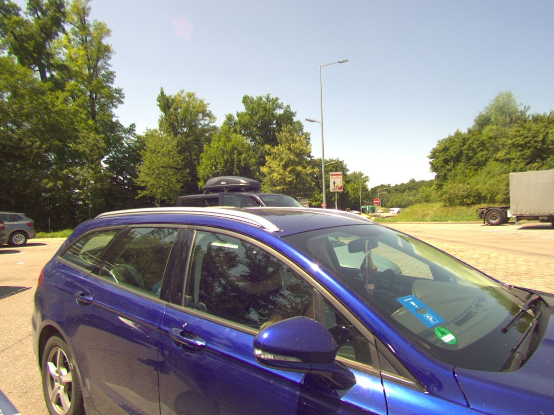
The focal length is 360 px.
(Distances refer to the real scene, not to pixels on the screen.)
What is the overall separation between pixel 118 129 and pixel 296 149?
27.8m

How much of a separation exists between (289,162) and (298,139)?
5.72 feet

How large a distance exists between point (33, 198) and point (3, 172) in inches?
120

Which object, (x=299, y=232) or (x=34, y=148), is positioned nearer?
(x=299, y=232)

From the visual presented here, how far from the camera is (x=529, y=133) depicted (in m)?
36.3

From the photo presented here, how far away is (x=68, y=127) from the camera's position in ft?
91.3

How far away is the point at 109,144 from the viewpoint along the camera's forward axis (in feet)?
116

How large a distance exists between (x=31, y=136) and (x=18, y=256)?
16.0 metres

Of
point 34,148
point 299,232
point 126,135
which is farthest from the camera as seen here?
point 126,135

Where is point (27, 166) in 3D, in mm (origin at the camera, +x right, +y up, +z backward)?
(-19913, 3204, -28219)

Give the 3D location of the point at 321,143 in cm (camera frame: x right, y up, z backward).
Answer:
(337, 471, -2726)

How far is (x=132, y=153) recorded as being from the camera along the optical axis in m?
38.9

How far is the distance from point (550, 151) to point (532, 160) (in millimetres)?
1635

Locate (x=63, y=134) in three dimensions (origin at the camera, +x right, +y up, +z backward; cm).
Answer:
(-1698, 561, -2806)

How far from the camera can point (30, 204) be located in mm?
26349

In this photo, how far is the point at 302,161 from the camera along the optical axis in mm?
24442

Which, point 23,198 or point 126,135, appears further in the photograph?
point 126,135

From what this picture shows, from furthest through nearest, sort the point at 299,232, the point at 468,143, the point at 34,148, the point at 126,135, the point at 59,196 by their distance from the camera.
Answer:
the point at 468,143
the point at 126,135
the point at 59,196
the point at 34,148
the point at 299,232

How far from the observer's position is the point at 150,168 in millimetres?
30601

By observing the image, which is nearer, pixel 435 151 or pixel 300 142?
pixel 300 142

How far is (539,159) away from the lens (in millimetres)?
35294

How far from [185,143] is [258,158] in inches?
1045

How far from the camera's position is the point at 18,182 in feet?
79.2
